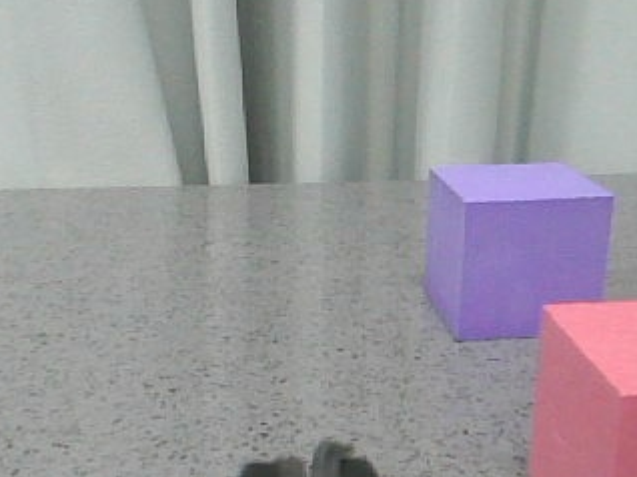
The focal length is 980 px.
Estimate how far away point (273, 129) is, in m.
0.676
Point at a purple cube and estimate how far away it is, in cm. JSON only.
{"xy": [517, 231], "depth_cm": 39.0}
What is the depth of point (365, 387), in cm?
36.6
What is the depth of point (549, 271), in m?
0.398
